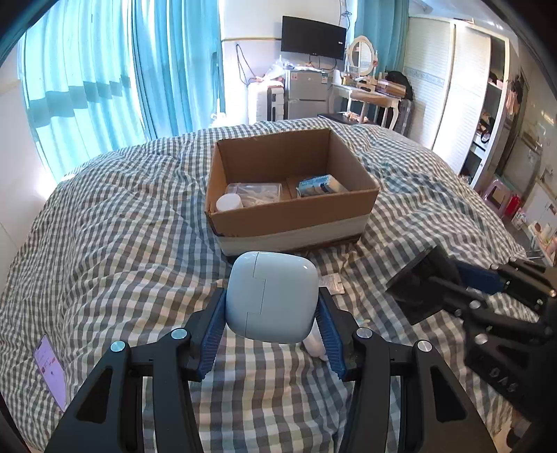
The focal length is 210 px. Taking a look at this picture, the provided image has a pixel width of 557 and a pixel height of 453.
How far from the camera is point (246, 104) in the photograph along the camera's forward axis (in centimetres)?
194.2

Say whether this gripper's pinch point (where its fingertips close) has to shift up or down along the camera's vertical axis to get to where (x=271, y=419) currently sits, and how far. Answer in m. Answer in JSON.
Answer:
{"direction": "down", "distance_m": 0.121}

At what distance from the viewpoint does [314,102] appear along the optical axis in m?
1.750

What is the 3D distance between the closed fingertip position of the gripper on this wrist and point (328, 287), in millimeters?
167

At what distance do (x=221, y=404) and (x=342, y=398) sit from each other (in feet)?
0.396

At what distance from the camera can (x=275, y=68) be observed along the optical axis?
5.180 ft

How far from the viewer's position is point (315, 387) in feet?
0.596

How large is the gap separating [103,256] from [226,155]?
0.267 metres

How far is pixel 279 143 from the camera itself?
1.200ft

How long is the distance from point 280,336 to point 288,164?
364 mm

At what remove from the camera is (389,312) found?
219 millimetres

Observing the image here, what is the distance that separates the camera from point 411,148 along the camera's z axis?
1.650ft

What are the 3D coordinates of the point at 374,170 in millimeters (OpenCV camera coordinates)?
(246, -160, 444)

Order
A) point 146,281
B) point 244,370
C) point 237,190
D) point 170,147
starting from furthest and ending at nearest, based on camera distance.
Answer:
point 170,147 > point 237,190 > point 146,281 > point 244,370

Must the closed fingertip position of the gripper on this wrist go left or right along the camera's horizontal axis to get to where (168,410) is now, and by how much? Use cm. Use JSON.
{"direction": "left", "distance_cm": 2.7}

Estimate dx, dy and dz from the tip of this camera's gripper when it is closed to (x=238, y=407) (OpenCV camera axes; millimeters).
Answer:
(-26, 105, 6)

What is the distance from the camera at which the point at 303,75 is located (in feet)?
4.977

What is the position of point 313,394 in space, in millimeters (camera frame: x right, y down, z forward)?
(43, 157, 172)

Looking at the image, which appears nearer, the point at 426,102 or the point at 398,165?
the point at 398,165

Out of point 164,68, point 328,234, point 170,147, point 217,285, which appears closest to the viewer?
point 217,285

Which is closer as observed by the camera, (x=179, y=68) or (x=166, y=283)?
(x=166, y=283)

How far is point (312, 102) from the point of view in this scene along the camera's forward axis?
174.5 cm

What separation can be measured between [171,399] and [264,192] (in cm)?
30.9

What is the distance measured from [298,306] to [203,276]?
208 mm

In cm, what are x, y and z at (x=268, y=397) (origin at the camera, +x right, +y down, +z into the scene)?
(-0.2, 14.1, 15.3)

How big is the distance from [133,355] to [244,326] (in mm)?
54
